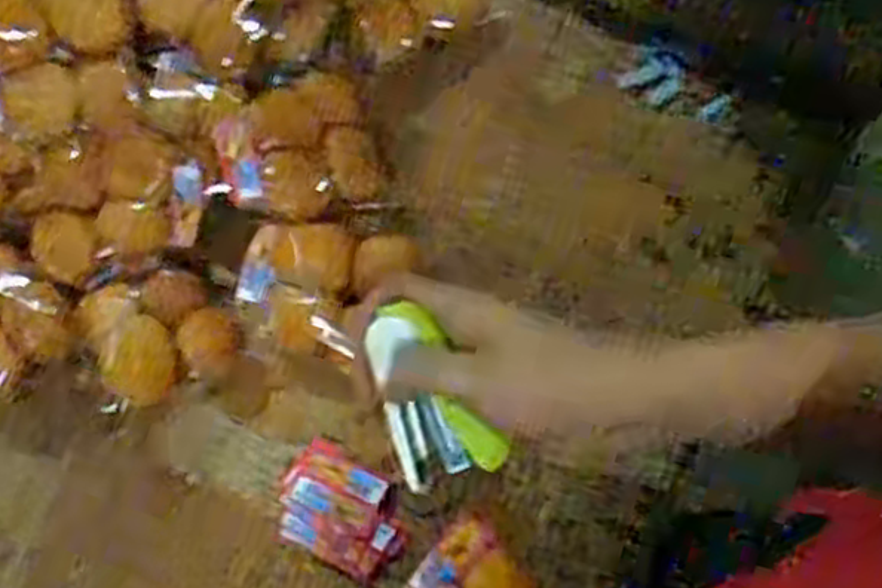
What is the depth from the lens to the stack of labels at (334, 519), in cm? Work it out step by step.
Edges: (284, 474), (399, 551)
Physical size across the view ~ 8.2 cm
Size in the image = sqrt((399 - 284)**2 + (551 - 474)**2) = 138 px
Focal length ~ 1110 px
Depth = focal length * physical size / size in the image = 1110 * 8.2 / 138 = 66.0 cm
